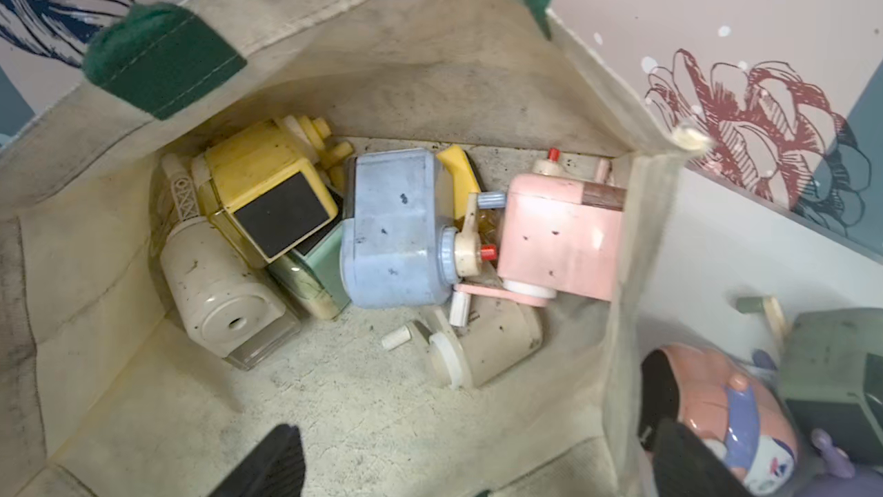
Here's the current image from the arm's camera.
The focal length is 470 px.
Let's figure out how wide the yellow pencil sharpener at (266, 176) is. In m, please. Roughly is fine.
0.09 metres.
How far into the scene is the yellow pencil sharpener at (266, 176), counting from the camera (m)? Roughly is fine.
0.26 metres.
